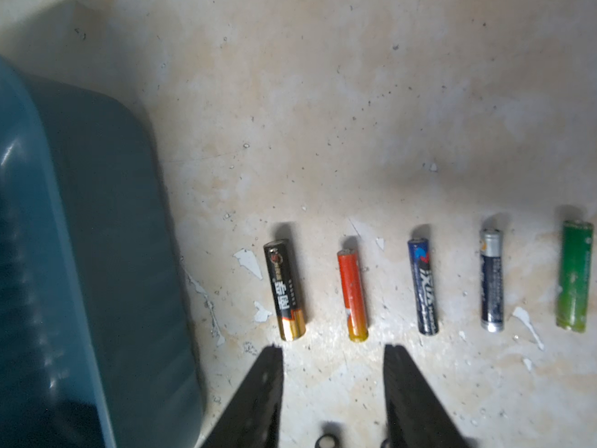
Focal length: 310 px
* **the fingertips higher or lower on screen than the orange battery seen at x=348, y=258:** lower
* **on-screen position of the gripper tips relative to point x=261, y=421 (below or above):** above
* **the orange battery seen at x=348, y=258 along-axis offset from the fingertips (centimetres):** 6.1
